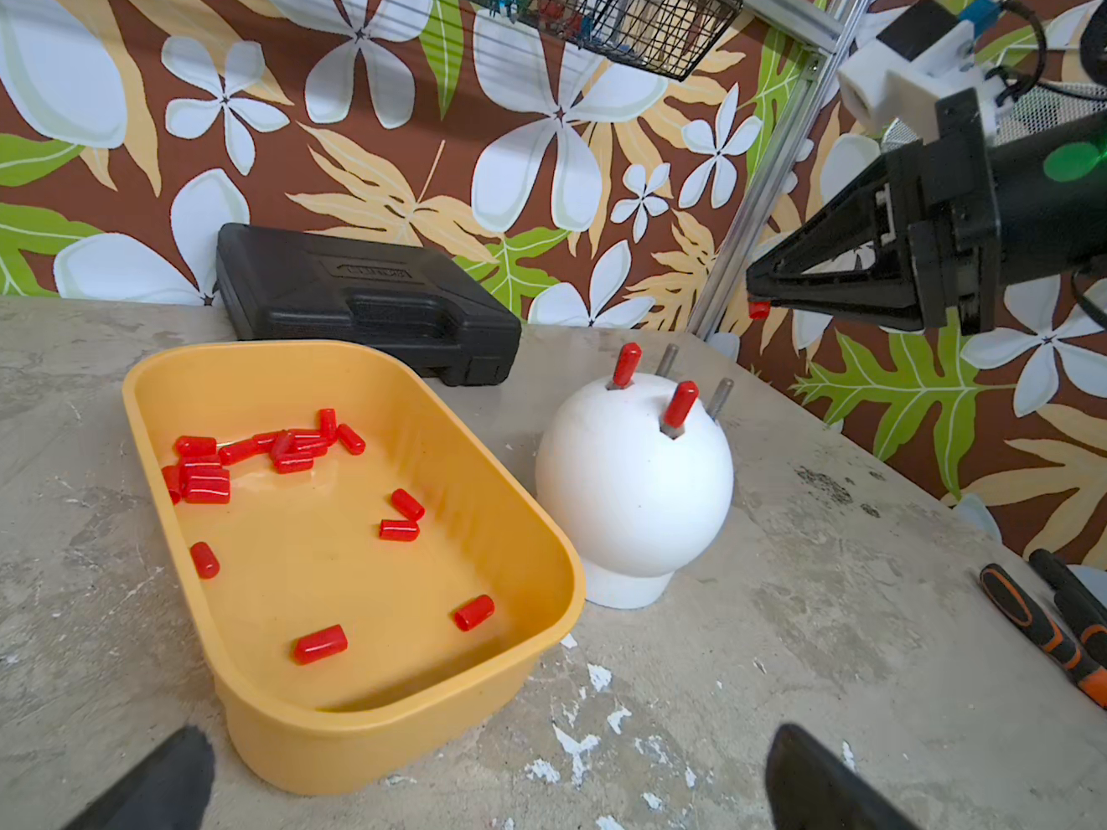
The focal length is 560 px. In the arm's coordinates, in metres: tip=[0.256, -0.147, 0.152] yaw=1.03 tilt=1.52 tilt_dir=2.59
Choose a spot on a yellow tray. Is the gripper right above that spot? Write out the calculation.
Yellow tray: pixel (341, 719)
Spot straight below the gripper: below the picture
Offset right in the picture: about -0.029 m
Offset up in the picture: about 0.054 m
Picture right, in the arm's axes = (cos(yaw), sin(yaw)) = (cos(1.03), sin(1.03)) = (0.515, 0.857)
Picture up, in the arm's axes = (-sin(yaw), cos(yaw)) = (-0.857, 0.515)
Move = offset right * picture right + offset up * picture up = -0.029 * (0.515, 0.857) + 0.054 * (-0.857, 0.515) = (-0.061, 0.003) m
Goal = tip + move = (0.256, -0.147) + (-0.061, 0.003) = (0.195, -0.144) m
Length of the move = sqrt((-0.061)^2 + 0.003^2) = 0.061 m
Lined up (within 0.02 m)? 0.061 >= 0.02, so no
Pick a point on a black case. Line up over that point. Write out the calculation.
Black case: pixel (391, 297)
Spot straight below the gripper: below the picture
Offset right in the picture: about -0.072 m
Offset up in the picture: about 0.411 m
Picture right, in the arm's axes = (cos(yaw), sin(yaw)) = (cos(1.03), sin(1.03)) = (0.515, 0.857)
Picture up, in the arm's axes = (-sin(yaw), cos(yaw)) = (-0.857, 0.515)
Move = offset right * picture right + offset up * picture up = -0.072 * (0.515, 0.857) + 0.411 * (-0.857, 0.515) = (-0.389, 0.150) m
Goal = tip + move = (0.256, -0.147) + (-0.389, 0.150) = (-0.133, 0.003) m
Length of the move = sqrt((-0.389)^2 + 0.150^2) = 0.417 m
Already lined up (within 0.02 m)? 0.417 >= 0.02, so no
